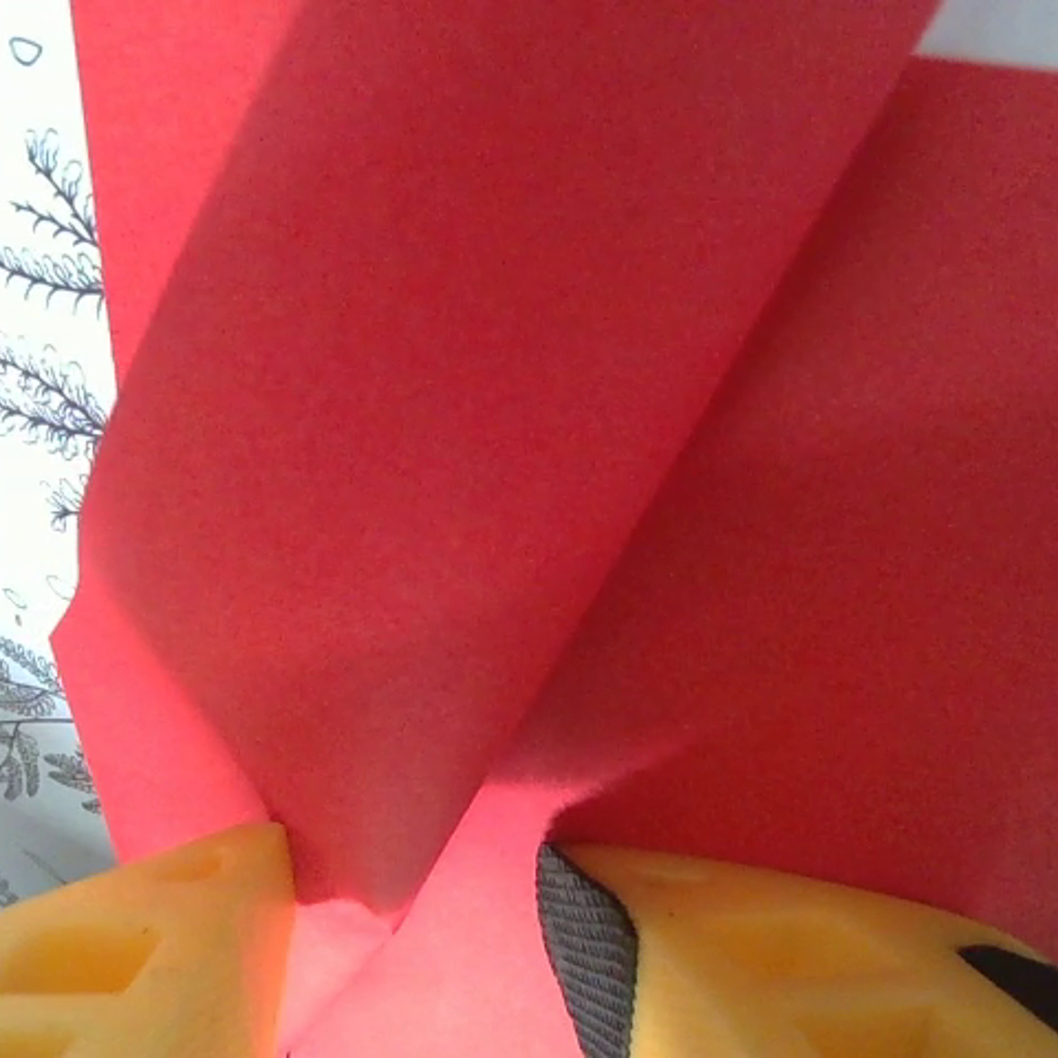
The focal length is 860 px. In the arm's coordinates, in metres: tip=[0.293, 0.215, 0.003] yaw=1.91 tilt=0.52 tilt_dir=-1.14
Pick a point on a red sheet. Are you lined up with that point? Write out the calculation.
Red sheet: at (483, 252)
Spot straight below the gripper: (444, 856)
Gap right in the picture ≈ 0.003 m
Gap up in the picture ≈ 0.063 m
Picture right, in the arm's axes = (cos(yaw), sin(yaw)) = (cos(1.91), sin(1.91)) = (-0.333, 0.943)
Picture up, in the arm's axes = (-sin(yaw), cos(yaw)) = (-0.943, -0.333)
Move = gap right × picture right + gap up × picture up = 0.003 × (-0.333, 0.943) + 0.063 × (-0.943, -0.333) = (-0.060, -0.018) m
Goal = tip + move = (0.293, 0.215) + (-0.060, -0.018) = (0.233, 0.197) m
Length of the move = √((-0.060)² + (-0.018)²) = 0.063 m
Lined up (within 0.02 m)? 0.063 ≥ 0.02, so no
